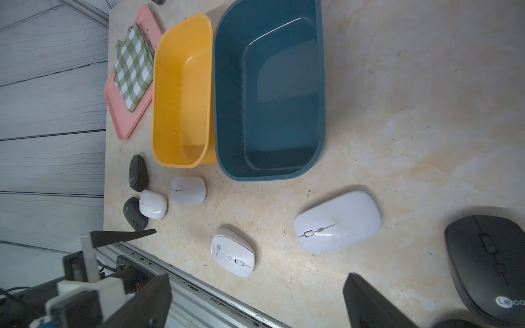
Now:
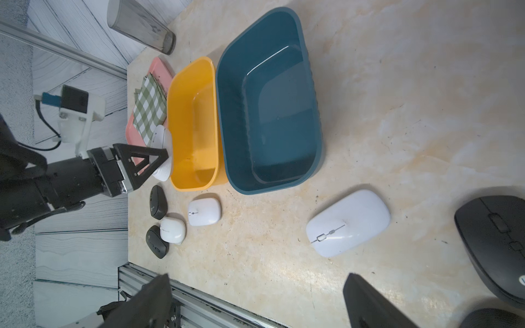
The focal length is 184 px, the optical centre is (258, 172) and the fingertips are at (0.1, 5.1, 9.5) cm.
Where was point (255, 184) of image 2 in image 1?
[246, 170]
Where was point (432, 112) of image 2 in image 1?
[442, 120]
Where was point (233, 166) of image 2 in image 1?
[224, 146]
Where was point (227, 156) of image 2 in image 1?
[218, 134]
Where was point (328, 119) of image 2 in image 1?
[333, 110]
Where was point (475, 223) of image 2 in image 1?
[464, 239]
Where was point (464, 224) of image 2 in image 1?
[453, 239]
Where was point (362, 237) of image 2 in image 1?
[350, 237]
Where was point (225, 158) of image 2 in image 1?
[216, 137]
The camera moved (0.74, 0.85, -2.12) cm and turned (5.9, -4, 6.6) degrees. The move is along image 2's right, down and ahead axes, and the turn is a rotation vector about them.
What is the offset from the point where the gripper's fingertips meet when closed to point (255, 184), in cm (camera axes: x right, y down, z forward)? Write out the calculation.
In image 1: (246, 170)
Lens distortion: small
With the camera's turn undone = (246, 170) rotated by (-5.9, 4, -6.6) degrees = (260, 190)
Disparity in y = 190 - 184 = 6 px, too small to triangulate
Depth: about 32.2 cm
Right of the camera = (x - centre x) * depth / focal length = (255 - 258) * 32.2 / 184 = -0.5 cm
Down from the camera = (y - centre y) * depth / focal length = (184 - 172) * 32.2 / 184 = 2.1 cm
Offset = (right, down, depth) - fingertips = (-0.5, 2.1, 32.2) - (0.1, 5.1, 9.5) = (-0.6, -3.0, 22.7) cm
If I closed now, would that point be between the fingertips? no
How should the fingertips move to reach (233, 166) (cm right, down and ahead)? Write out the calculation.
In image 1: (224, 146)
Lens distortion: small
With the camera's turn undone = (224, 146) rotated by (-5.9, 4, -6.6) degrees = (236, 169)
Disparity in x = 236 - 233 = 3 px, too small to triangulate
Depth: about 31.5 cm
Right of the camera = (x - centre x) * depth / focal length = (233 - 258) * 31.5 / 184 = -4.3 cm
Down from the camera = (y - centre y) * depth / focal length = (166 - 172) * 31.5 / 184 = -1.0 cm
Offset = (right, down, depth) - fingertips = (-4.3, -1.0, 31.5) - (0.1, 5.1, 9.5) = (-4.4, -6.1, 22.0) cm
If I closed now, would that point be between the fingertips? no
